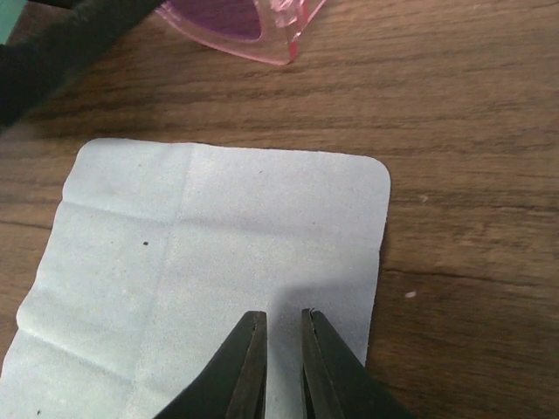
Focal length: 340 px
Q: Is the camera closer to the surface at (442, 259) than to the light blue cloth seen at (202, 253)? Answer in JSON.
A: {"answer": true}
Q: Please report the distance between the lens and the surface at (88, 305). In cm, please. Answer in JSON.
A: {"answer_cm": 12.8}
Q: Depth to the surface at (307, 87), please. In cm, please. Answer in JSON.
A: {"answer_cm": 12.2}
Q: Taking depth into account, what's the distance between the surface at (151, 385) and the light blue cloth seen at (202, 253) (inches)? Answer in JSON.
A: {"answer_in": 1.8}
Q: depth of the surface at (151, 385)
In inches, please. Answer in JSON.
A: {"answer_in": 4.4}
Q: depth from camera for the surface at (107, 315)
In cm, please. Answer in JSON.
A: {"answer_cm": 12.4}
